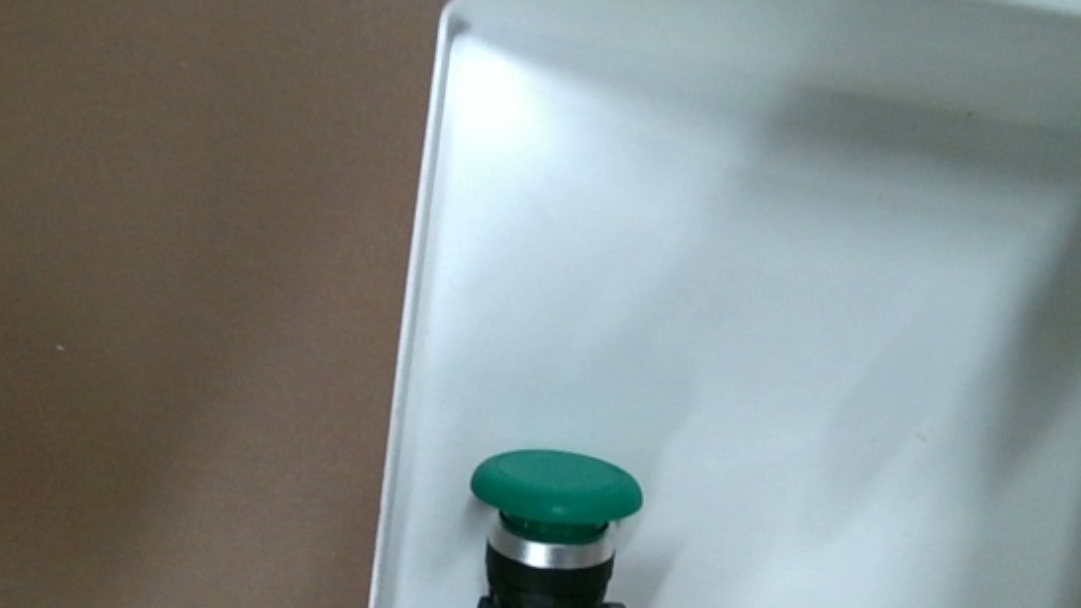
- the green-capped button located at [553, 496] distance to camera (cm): 16
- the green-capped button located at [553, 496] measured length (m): 0.04
